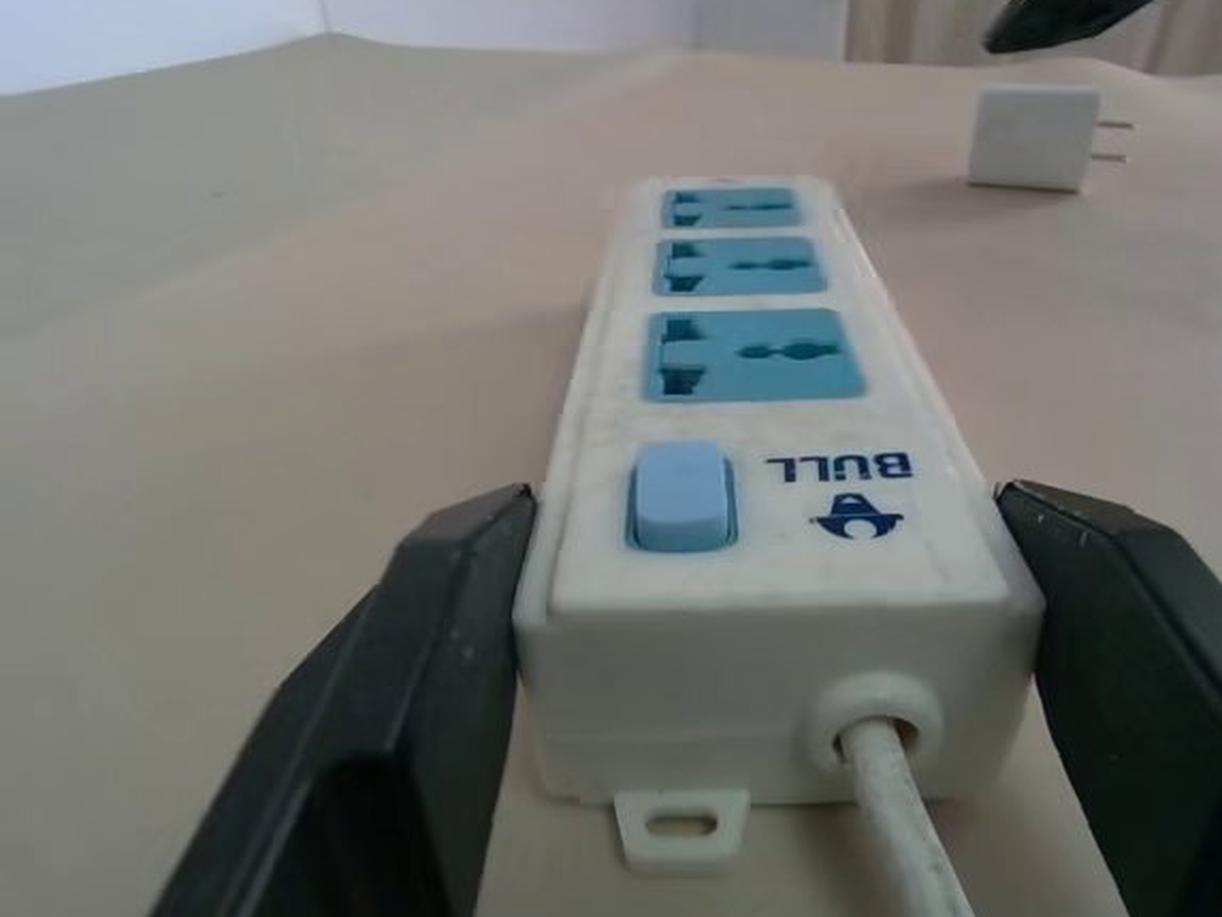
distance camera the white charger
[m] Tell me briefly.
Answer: Maybe 0.326 meters.
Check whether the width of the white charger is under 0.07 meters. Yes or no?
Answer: Yes
